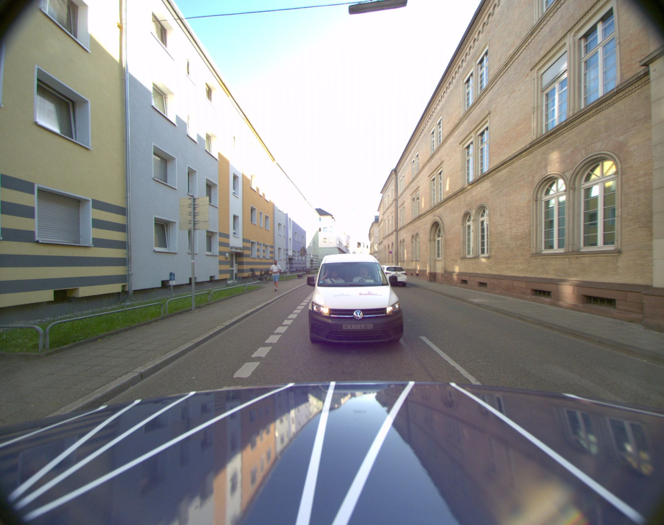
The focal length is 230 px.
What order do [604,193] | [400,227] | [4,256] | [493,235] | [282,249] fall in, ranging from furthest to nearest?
[400,227] → [282,249] → [493,235] → [604,193] → [4,256]

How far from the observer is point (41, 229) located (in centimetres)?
578

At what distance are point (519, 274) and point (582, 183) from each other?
12.0ft

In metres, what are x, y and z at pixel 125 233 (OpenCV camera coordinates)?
(-6.84, -1.05, 7.67)

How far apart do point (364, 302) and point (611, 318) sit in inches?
274

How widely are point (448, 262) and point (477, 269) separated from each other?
3583 mm

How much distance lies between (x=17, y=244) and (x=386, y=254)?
36242mm

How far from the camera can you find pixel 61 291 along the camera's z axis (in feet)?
19.5

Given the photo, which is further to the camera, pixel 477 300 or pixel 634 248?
pixel 477 300

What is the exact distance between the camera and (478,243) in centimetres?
1251

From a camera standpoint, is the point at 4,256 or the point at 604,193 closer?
the point at 4,256

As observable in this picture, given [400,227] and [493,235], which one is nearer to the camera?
[493,235]

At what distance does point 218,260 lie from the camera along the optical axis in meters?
13.5

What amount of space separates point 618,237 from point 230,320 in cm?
1059

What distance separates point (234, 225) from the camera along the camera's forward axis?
53.0 feet

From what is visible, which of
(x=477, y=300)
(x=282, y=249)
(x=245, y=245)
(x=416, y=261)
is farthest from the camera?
(x=282, y=249)

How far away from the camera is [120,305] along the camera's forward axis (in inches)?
305

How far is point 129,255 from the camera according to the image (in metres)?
7.91

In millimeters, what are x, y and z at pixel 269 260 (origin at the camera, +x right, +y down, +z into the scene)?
(-6190, -432, 22535)

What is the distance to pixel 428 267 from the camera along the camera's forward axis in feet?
63.9

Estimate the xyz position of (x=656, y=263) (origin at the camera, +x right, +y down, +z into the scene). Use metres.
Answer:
(6.91, -0.03, 4.98)

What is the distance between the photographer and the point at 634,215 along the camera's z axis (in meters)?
5.68

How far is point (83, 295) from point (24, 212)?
7.88ft
